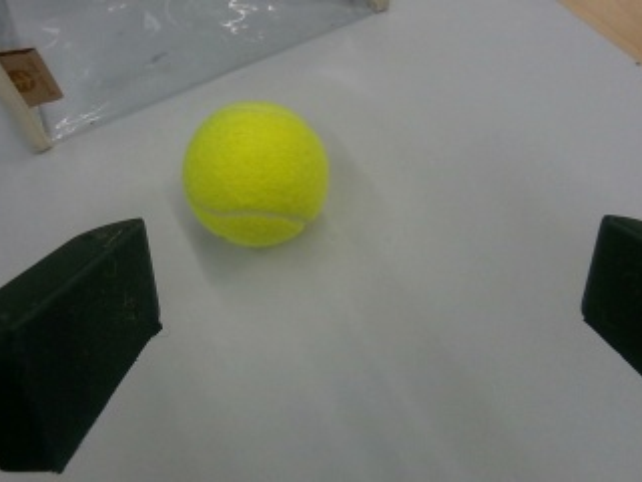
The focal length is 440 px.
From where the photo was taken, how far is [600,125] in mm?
260

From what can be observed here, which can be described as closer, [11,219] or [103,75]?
[11,219]

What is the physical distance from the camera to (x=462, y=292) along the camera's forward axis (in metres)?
0.214

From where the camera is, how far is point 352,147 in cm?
25.5

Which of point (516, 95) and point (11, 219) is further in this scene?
point (516, 95)

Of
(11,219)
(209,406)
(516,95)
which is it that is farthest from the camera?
(516,95)

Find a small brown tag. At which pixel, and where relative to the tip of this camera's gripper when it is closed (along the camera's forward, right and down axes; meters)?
[31, 77], offset (0.111, -0.158, -0.088)

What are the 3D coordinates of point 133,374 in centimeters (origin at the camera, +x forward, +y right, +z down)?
(19.8, -8.4, 6.0)

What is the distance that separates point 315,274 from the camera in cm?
21.9

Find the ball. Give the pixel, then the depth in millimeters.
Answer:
(255, 173), 175 millimeters

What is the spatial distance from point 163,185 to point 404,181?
13.3 cm

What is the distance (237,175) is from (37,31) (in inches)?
9.44

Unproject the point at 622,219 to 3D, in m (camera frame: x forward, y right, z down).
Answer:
(0.080, 0.057, -0.004)

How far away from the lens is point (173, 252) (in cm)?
22.5

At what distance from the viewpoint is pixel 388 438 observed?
0.184 metres

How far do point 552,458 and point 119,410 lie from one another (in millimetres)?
186

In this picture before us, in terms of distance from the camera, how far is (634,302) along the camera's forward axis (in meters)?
0.075

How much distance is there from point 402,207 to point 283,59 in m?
0.134

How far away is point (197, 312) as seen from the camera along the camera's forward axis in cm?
21.0
